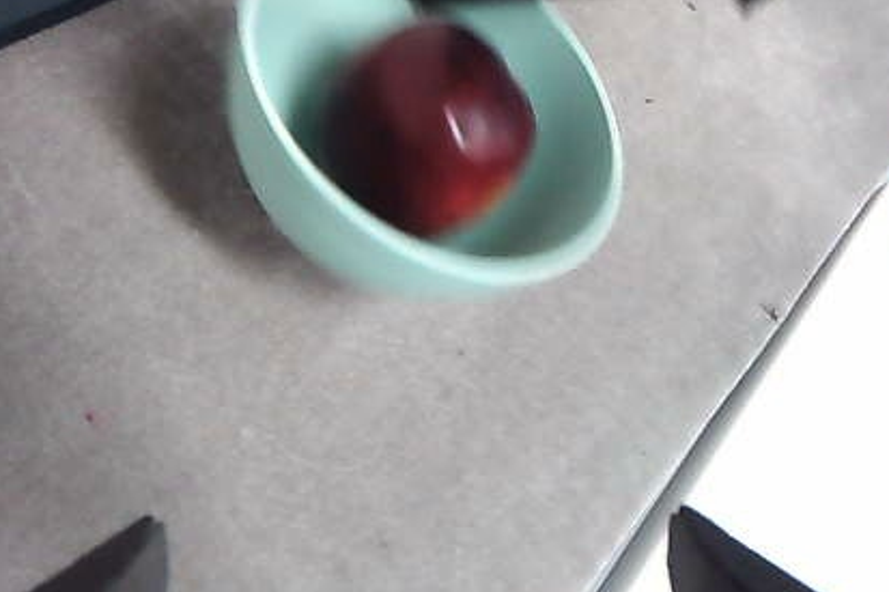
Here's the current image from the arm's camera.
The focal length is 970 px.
Q1. What translation vector, in centimeters, points from the camera to the plum? Axes: x right, y up, z forward.
A1. (0.5, 5.2, 28.6)

